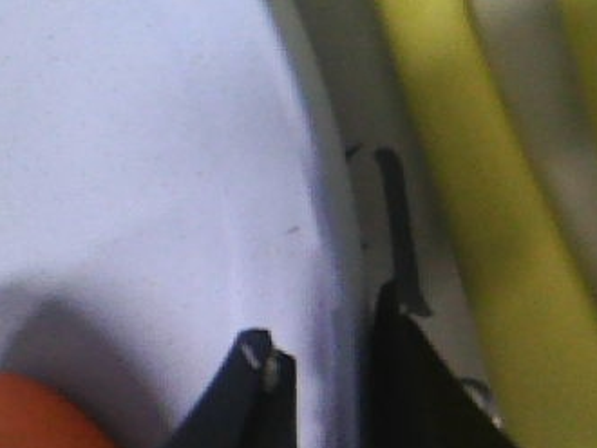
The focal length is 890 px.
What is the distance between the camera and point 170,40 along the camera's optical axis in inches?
5.41

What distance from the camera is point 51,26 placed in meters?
0.150

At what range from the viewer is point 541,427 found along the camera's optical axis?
0.394ft

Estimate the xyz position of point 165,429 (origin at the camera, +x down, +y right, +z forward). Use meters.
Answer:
(0.036, -0.023, 0.160)

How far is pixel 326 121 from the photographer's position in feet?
0.412

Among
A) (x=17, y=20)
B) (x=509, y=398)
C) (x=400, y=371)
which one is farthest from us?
(x=17, y=20)

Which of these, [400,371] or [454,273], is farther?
[454,273]

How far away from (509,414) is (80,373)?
8.3cm

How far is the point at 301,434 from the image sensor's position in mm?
137

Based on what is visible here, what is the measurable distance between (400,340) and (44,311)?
0.087 meters

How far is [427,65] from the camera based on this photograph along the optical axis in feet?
0.378

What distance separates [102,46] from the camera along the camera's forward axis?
14.5cm

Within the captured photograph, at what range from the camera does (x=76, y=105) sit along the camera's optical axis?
0.501 ft

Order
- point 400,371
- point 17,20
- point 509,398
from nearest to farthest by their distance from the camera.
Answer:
point 400,371
point 509,398
point 17,20

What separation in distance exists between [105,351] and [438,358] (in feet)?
0.263

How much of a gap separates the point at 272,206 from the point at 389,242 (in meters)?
0.019

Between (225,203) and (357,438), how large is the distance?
0.137ft

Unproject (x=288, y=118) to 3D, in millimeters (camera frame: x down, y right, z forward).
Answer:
(-15, -1, 128)

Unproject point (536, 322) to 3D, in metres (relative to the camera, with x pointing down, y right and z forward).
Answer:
(0.013, 0.031, 0.117)

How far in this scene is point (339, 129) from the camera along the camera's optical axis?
12.7cm

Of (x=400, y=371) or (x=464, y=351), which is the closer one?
(x=400, y=371)

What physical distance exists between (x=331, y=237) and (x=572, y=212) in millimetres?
32
